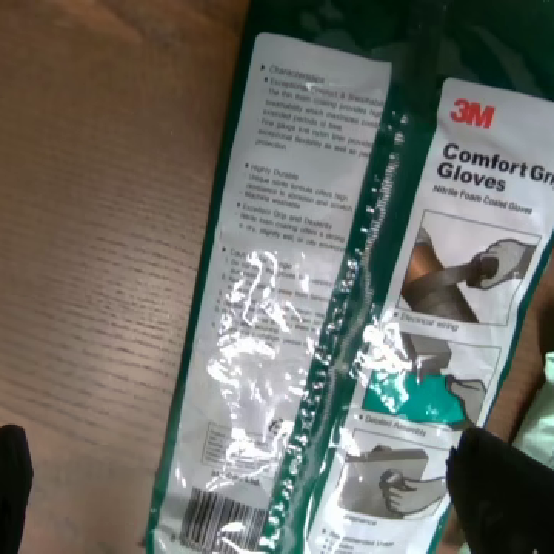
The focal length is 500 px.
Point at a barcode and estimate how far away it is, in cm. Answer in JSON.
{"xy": [220, 523], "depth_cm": 22.9}
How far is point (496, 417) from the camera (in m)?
0.226
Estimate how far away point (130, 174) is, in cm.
20.3
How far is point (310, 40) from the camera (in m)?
0.177
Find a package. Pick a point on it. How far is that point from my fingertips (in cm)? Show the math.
Where the fingertips would meet: pixel (231, 454), depth ≈ 9.5 cm
Package: pixel (422, 110), depth ≈ 17.8 cm
Ahead = object depth − fingertip depth = 17.8 − 9.5 = 8.3 cm
Right of the fingertips ≈ 6.7 cm
Down from the fingertips ≈ -9.4 cm
Straight-line distance = √(ahead² + right² + down²) = √(8.3² + 6.7² + (-9.4)²) = 14.2 cm
